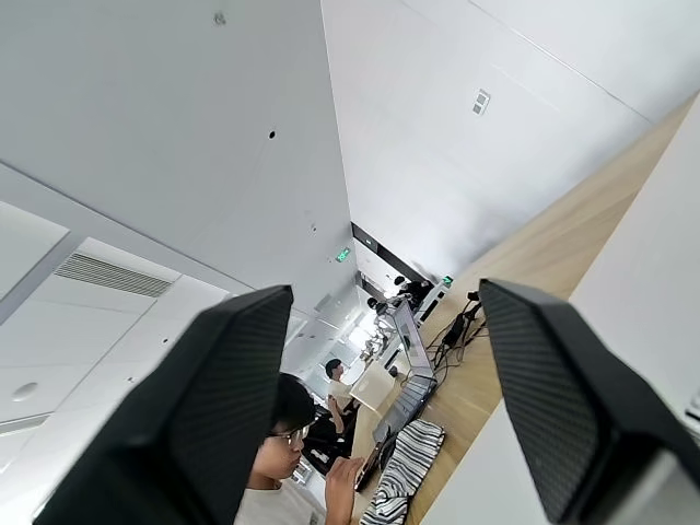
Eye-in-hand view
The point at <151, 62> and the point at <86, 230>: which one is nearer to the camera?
That would be the point at <151, 62>.
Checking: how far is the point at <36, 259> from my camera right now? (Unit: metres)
Somewhere near 1.298 meters.
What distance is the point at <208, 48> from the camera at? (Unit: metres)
Close to 1.194 meters.
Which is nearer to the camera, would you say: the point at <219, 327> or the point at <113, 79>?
It's the point at <219, 327>.
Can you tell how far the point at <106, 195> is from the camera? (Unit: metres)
Roughly 1.238 meters from the viewpoint.
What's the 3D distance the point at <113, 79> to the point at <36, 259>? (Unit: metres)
About 0.793 meters.
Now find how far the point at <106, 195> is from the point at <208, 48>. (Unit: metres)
Roughly 0.655 meters in a straight line.
